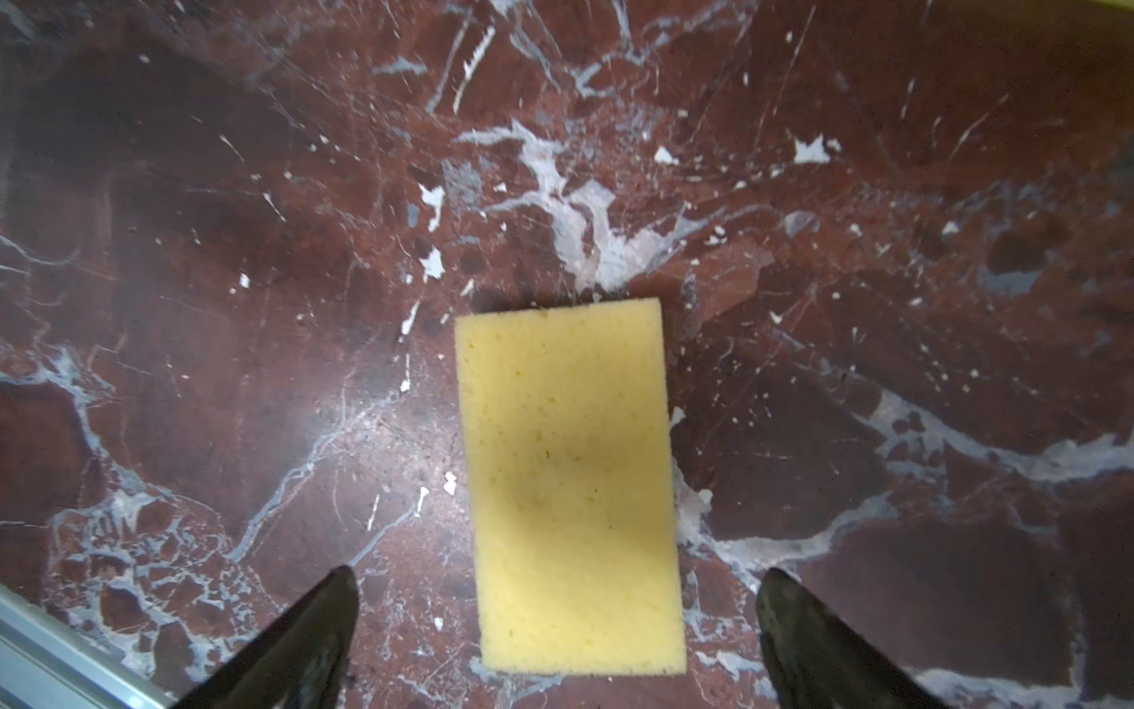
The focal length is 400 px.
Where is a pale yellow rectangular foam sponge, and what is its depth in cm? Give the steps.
Location: (567, 485)
Edge pixels: (556, 308), (583, 674)
Apparent size = √((583 − 556)² + (674 − 308)²) = 367 px
True size ≈ 12.0 cm
Depth = focal length × true size ÷ apparent size = 400 × 12.0 ÷ 367 = 13.1 cm
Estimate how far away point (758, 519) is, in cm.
14.8
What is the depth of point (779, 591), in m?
0.09
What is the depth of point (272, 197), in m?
0.17
